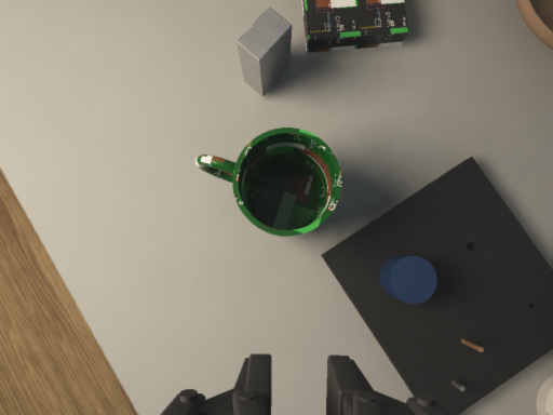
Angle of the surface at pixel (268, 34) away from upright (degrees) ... 90 deg
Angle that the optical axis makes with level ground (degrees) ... 84 deg
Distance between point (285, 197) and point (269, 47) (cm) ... 14.7 cm
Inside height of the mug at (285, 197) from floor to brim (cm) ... 10.2 cm
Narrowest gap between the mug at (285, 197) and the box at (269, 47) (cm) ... 6.5 cm
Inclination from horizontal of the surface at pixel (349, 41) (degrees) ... 89 deg
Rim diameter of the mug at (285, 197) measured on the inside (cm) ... 7.8 cm
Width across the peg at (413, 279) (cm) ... 4.2 cm
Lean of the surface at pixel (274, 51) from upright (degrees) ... 1 deg
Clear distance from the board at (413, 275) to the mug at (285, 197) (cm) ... 3.0 cm
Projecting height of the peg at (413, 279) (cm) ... 4.0 cm
